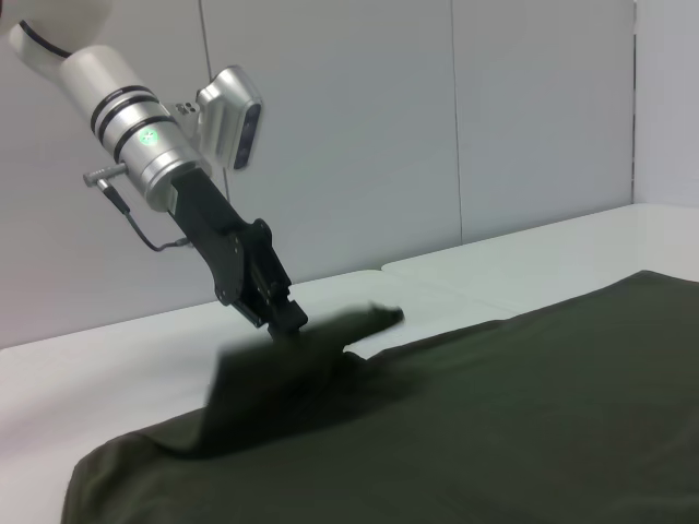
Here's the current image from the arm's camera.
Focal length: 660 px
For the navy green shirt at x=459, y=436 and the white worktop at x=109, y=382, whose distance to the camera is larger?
white worktop
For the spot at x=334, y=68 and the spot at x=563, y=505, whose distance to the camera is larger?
spot at x=334, y=68
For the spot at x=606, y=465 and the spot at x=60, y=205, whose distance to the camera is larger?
spot at x=60, y=205
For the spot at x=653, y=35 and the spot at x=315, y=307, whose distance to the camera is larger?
spot at x=653, y=35
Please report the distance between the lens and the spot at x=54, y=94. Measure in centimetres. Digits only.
77.7
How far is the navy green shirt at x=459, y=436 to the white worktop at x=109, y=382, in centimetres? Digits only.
36.1
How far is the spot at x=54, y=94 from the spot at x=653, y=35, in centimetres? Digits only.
97.0
